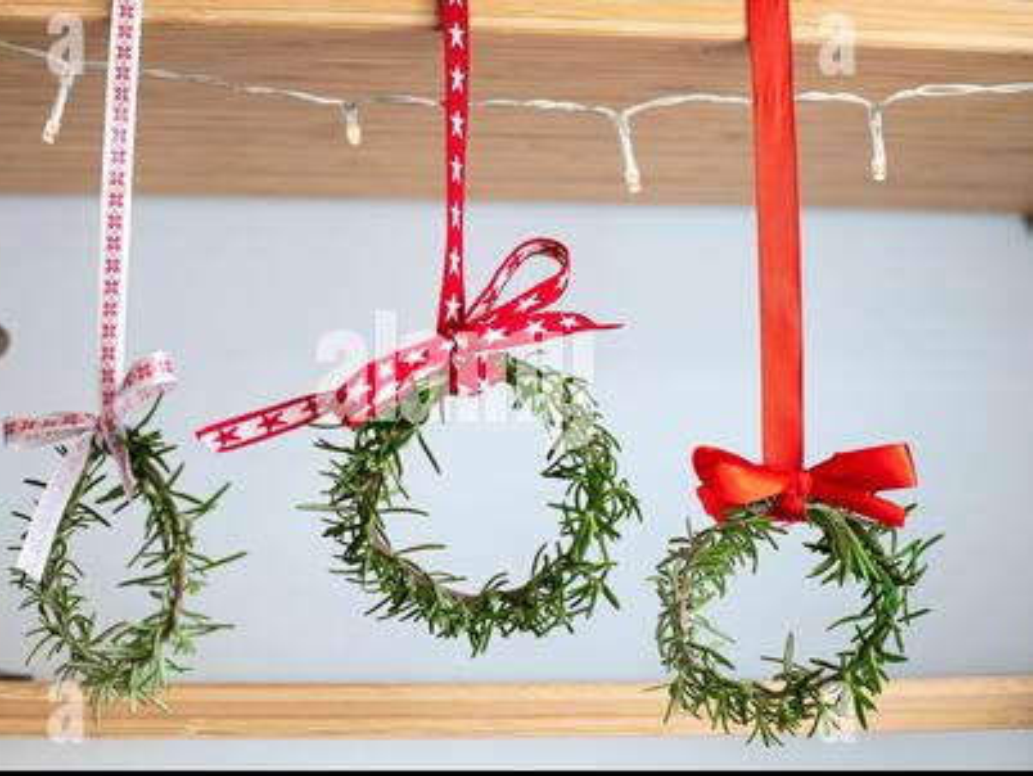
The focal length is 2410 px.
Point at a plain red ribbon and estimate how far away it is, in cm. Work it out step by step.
Pixel: (808, 484)
Edge pixels: (700, 486), (916, 481)
Size in the image = sqrt((916 - 700)^2 + (486 - 481)^2) = 216 px
Physical size ≈ 5.2 cm
Depth = focal length * physical size / size in the image = 2410 * 5.2 / 216 = 58.0 cm
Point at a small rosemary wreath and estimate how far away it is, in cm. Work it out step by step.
Pixel: (497, 597)
Edge pixels: (327, 535), (635, 499)
Size in the image = sqrt((635 - 327)^2 + (535 - 499)^2) = 310 px
Physical size ≈ 7.6 cm
Depth = focal length * physical size / size in the image = 2410 * 7.6 / 310 = 59.1 cm
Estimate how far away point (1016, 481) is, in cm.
83.0
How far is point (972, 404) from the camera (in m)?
0.832
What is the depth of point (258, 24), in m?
0.628
